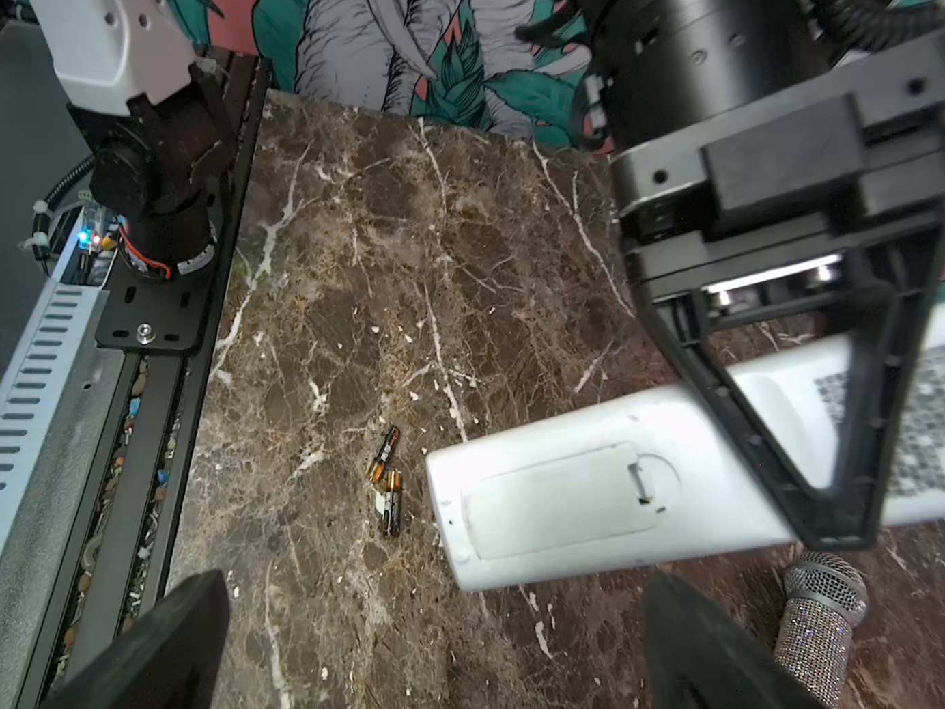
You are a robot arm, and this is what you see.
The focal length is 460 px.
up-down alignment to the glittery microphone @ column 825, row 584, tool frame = down 8.8 in
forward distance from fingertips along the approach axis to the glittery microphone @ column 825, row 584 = 6.5 in
